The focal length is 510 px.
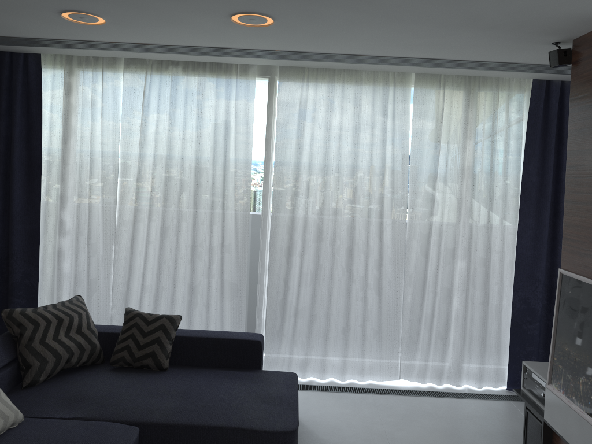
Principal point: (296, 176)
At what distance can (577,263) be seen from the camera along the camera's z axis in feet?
9.31

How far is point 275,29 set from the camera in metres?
3.10

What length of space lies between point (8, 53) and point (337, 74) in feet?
8.83

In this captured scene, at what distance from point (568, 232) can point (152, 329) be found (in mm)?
2709

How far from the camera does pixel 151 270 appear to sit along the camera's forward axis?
14.0 ft

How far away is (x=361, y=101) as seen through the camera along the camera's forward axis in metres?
4.16

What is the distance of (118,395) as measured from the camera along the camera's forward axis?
9.76 ft

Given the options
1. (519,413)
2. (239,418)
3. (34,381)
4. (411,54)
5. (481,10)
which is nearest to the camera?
(481,10)

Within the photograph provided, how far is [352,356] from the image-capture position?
166 inches

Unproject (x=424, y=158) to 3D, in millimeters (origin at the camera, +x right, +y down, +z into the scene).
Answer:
(1064, -151, 4224)

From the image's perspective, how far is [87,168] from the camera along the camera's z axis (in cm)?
427

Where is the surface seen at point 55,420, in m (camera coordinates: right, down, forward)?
(-1.28, 1.30, 2.72)

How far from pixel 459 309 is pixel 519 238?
76 cm

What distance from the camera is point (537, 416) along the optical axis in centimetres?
308

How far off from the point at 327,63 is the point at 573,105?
5.77 ft

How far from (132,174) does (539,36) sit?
125 inches

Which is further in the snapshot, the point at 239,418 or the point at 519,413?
the point at 519,413

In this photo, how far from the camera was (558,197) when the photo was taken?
4.18 meters

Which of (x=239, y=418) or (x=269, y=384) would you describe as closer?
(x=239, y=418)

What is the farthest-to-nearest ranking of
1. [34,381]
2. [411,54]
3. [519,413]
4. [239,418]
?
[519,413] → [411,54] → [34,381] → [239,418]

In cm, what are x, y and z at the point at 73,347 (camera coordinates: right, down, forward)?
(-143, 110, 329)

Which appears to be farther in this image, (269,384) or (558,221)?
(558,221)

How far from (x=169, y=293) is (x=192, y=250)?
42 centimetres
